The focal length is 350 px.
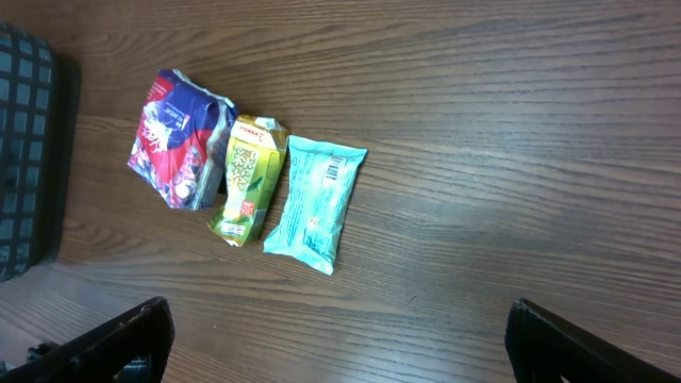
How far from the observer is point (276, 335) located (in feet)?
1.278

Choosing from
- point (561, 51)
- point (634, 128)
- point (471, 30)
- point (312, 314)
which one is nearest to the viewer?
point (634, 128)

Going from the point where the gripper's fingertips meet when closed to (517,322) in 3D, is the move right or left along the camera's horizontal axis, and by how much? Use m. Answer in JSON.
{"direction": "right", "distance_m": 0.047}

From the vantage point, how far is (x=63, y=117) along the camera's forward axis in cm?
51.5

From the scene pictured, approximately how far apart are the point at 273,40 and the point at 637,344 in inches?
17.61

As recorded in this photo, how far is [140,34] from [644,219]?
2.016 ft

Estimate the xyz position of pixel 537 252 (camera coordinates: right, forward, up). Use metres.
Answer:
(0.173, 0.295, -0.054)

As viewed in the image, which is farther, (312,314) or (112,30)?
(112,30)

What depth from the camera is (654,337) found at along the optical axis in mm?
264

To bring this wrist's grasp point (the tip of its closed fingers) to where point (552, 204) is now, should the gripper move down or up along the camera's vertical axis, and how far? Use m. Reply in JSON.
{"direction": "up", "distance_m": 0.022}

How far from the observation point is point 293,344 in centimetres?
38.1

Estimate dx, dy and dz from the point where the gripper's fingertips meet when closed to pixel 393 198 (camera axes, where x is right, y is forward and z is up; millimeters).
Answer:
(56, 249, 26)

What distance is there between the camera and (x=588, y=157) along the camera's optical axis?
0.284 meters

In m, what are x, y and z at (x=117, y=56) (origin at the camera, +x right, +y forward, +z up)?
(-0.323, 0.502, 0.195)

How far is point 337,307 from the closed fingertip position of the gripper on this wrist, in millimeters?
282

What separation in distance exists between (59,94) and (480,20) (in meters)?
0.572

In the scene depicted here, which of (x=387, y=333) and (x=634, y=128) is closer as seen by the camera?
(x=634, y=128)

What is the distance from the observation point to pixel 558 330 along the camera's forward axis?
0.074 metres

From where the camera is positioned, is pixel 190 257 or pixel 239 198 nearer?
pixel 239 198

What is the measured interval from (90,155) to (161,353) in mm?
547

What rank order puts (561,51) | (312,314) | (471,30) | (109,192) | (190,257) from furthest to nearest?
(109,192) > (190,257) > (312,314) > (471,30) > (561,51)

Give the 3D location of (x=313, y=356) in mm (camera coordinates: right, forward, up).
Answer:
(-26, 372, -181)

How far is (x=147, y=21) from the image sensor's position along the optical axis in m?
0.482

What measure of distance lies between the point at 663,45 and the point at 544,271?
0.201 metres

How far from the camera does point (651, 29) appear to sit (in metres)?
0.271

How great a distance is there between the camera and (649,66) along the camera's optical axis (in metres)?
0.270

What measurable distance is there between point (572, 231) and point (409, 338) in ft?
0.573
